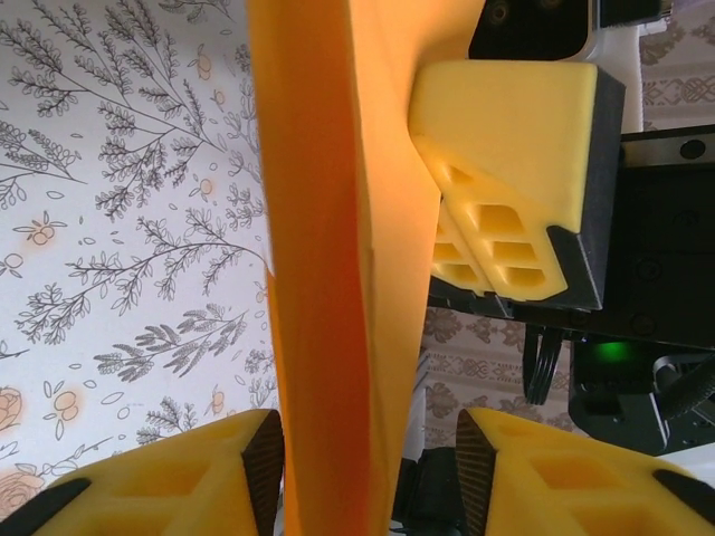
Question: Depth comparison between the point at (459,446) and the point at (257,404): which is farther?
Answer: The point at (257,404)

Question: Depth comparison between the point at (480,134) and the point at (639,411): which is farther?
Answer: The point at (639,411)

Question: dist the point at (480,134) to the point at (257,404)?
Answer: 0.286 m

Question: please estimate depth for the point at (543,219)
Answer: 0.084 m

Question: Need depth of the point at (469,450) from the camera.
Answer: 0.083 m

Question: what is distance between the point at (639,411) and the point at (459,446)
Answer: 0.175 m

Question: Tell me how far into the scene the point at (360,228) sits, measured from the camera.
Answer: 0.069 m

